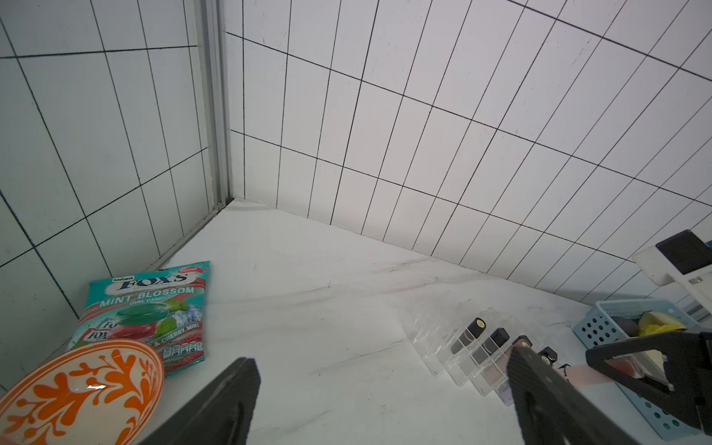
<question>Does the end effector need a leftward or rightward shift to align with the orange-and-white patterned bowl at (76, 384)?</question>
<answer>left</answer>
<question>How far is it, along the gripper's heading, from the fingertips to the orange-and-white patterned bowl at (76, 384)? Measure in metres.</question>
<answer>0.092</answer>
